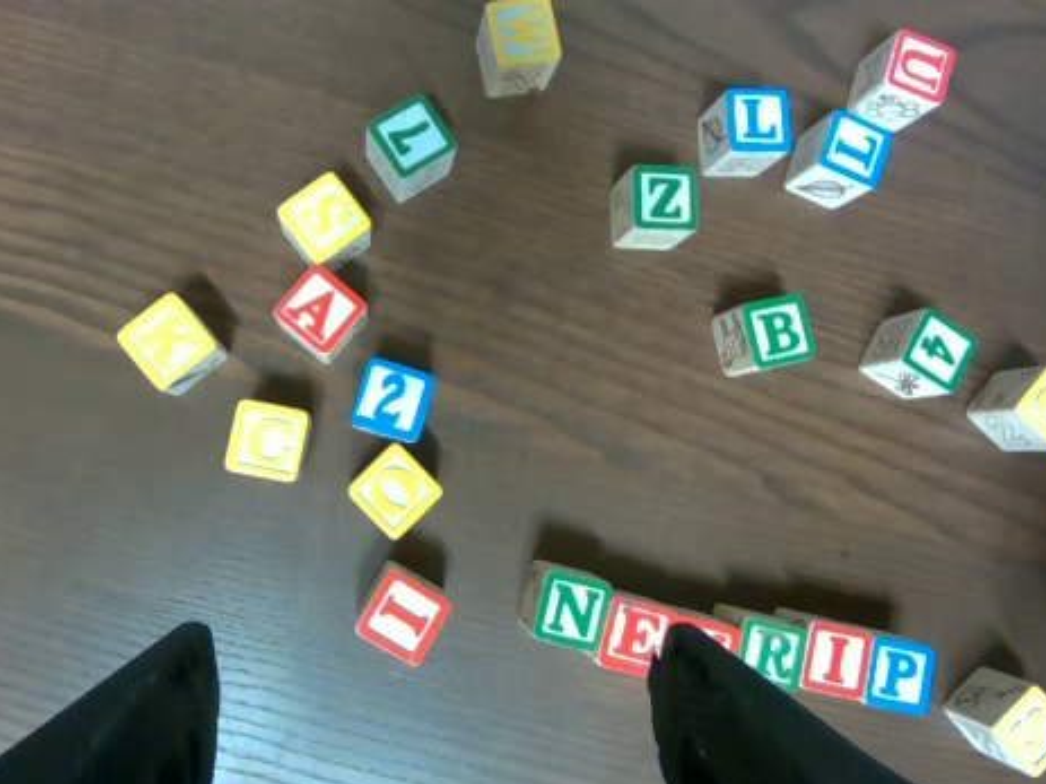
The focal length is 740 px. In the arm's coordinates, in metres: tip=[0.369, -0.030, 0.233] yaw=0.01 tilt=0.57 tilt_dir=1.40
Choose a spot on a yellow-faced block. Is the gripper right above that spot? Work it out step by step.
Yellow-faced block: pixel (396, 493)
Going straight down, the gripper lands at: (365, 535)
Offset right in the picture ≈ 0.012 m
Offset up in the picture ≈ 0.020 m
Picture right, in the arm's axes = (cos(yaw), sin(yaw)) = (cos(0.01), sin(0.01)) = (1.000, 0.010)
Picture up, in the arm's axes = (-sin(yaw), cos(yaw)) = (-0.010, 1.000)
Move = offset right · picture right + offset up · picture up = 0.012 · (1.000, 0.010) + 0.020 · (-0.010, 1.000) = (0.012, 0.020) m
Target = tip + move = (0.369, -0.030) + (0.012, 0.020) = (0.381, -0.010) m
Distance to move = √(0.012² + 0.020²) = 0.023 m
Lined up (within 0.02 m)? 0.023 ≥ 0.02, so no
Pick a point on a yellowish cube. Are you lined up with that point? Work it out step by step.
Yellowish cube: pixel (177, 351)
Going straight down, the gripper lands at: (365, 535)
Offset right in the picture ≈ -0.079 m
Offset up in the picture ≈ 0.078 m
Picture right, in the arm's axes = (cos(yaw), sin(yaw)) = (cos(0.01), sin(0.01)) = (1.000, 0.010)
Picture up, in the arm's axes = (-sin(yaw), cos(yaw)) = (-0.010, 1.000)
Move = offset right · picture right + offset up · picture up = -0.079 · (1.000, 0.010) + 0.078 · (-0.010, 1.000) = (-0.080, 0.077) m
Target = tip + move = (0.369, -0.030) + (-0.080, 0.077) = (0.289, 0.047) m
Distance to move = √((-0.080)² + 0.077²) = 0.111 m
Lined up (within 0.02 m)? 0.111 ≥ 0.02, so no
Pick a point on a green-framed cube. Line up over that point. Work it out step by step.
Green-framed cube: pixel (658, 188)
Going straight down, the gripper lands at: (365, 535)
Offset right in the picture ≈ 0.128 m
Offset up in the picture ≈ 0.157 m
Picture right, in the arm's axes = (cos(yaw), sin(yaw)) = (cos(0.01), sin(0.01)) = (1.000, 0.010)
Picture up, in the arm's axes = (-sin(yaw), cos(yaw)) = (-0.010, 1.000)
Move = offset right · picture right + offset up · picture up = 0.128 · (1.000, 0.010) + 0.157 · (-0.010, 1.000) = (0.126, 0.158) m
Target = tip + move = (0.369, -0.030) + (0.126, 0.158) = (0.495, 0.128) m
Distance to move = √(0.126² + 0.158²) = 0.202 m
Lined up before moving (within 0.02 m)? 0.202 ≥ 0.02, so no
